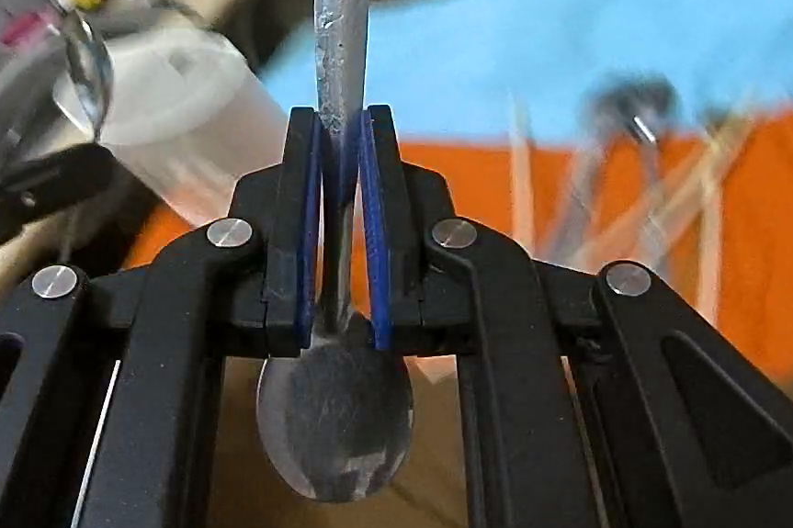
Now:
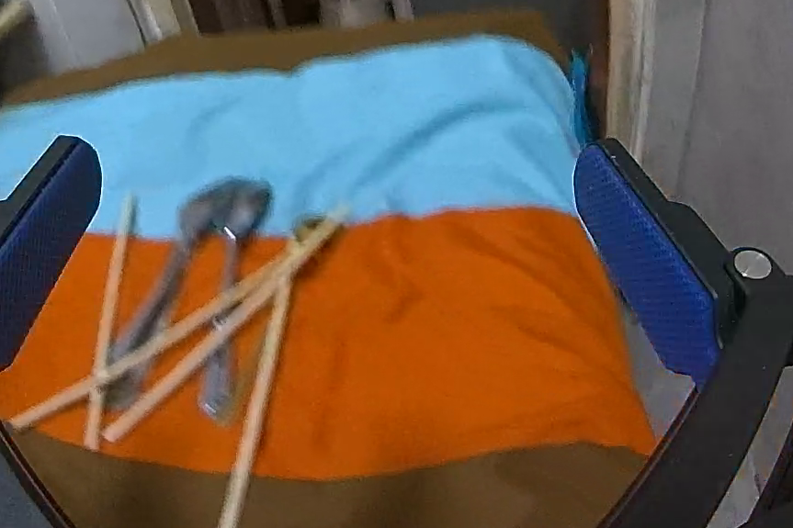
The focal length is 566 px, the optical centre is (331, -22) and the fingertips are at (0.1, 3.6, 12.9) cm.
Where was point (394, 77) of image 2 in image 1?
out of view
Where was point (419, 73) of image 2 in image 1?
out of view
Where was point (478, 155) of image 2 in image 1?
out of view
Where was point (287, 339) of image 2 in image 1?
[724, 237]
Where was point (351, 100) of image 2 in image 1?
out of view
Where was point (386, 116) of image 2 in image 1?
[763, 5]
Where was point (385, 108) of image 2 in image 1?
out of view
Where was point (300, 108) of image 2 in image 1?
out of view
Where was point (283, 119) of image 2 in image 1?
[663, 11]
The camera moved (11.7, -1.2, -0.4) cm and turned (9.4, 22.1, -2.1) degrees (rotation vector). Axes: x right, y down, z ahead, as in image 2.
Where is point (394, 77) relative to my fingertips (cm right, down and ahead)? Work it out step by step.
Match in image 1: out of view, so can't triangulate
Estimated depth: about 39.1 cm
Right of the camera = (x - centre x) * depth / focal length = (394 - 331) * 39.1 / 566 = 4.4 cm
Down from the camera = (y - centre y) * depth / focal length = (77 - (-22)) * 39.1 / 566 = 6.8 cm
From the fingertips = (right, down, depth) - fingertips = (4.4, 6.8, 39.1) - (0.1, 3.6, 12.9) = (4.3, 3.2, 26.2) cm
Between the fingers? no
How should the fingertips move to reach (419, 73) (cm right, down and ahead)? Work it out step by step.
Match in image 1: out of view, so can't triangulate
Estimated depth: about 38.6 cm
Right of the camera: about 6.1 cm
Down from the camera: about 6.6 cm
From the fingertips = (right, down, depth) - fingertips = (6.1, 6.6, 38.6) - (0.1, 3.6, 12.9) = (6.0, 3.0, 25.7) cm
Between the fingers? no
